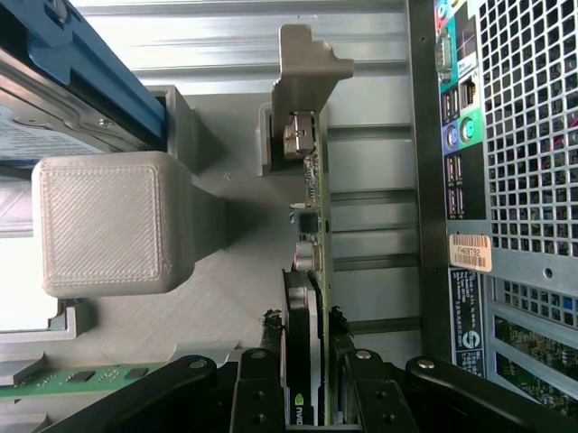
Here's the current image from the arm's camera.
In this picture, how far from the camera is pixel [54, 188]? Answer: 68 mm.
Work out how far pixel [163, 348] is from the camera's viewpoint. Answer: 207 mm.
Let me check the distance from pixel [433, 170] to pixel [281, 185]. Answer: 88 mm.
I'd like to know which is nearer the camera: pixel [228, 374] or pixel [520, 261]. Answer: Pixel [228, 374].
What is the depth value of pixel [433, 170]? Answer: 201 mm.
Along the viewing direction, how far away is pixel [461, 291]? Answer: 202 mm.
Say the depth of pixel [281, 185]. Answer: 212 mm.
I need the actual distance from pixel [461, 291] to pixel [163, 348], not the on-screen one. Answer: 176 mm.
